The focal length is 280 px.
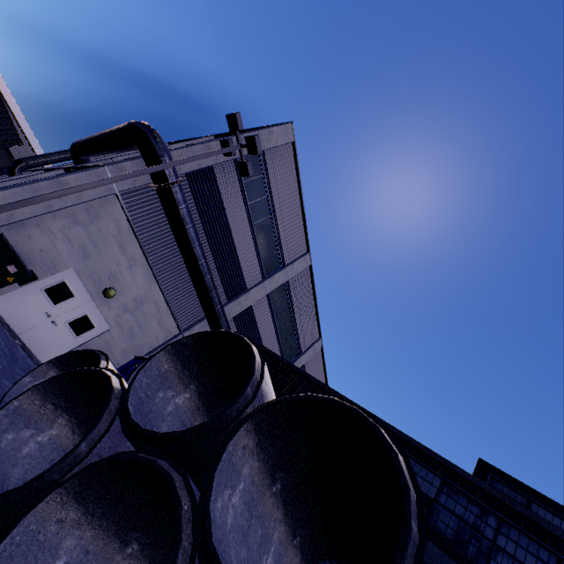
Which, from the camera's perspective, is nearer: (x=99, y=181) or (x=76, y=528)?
(x=76, y=528)

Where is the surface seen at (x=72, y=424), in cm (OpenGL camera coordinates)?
(-362, -246, -488)

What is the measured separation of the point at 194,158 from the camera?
10.5 meters

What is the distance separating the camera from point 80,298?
11.0 meters

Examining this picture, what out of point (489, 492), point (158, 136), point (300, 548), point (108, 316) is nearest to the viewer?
point (300, 548)

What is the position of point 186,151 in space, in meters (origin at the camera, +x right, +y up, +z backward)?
(-4.08, 5.59, -12.04)

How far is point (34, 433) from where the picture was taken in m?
4.46

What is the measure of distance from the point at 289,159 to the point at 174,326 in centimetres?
1127

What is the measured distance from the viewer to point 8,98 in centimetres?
4191

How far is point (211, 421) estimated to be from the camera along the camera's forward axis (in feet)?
10.9

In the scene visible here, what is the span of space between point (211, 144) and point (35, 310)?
9555 millimetres

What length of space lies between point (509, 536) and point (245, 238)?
14.7 m

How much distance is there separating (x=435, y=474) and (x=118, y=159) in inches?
852

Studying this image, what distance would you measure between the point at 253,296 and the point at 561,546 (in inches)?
566

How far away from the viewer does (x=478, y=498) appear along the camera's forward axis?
797 centimetres

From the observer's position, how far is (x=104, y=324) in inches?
466

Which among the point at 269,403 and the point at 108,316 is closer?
the point at 269,403

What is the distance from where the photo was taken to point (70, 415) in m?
4.81

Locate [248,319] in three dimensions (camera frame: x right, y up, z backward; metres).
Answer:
(-2.10, -2.32, -17.47)

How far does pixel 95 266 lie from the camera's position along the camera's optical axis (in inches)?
432

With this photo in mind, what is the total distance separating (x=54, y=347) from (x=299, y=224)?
14000 mm

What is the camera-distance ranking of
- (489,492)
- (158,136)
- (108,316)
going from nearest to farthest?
(489,492) < (158,136) < (108,316)

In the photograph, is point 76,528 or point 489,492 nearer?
point 76,528
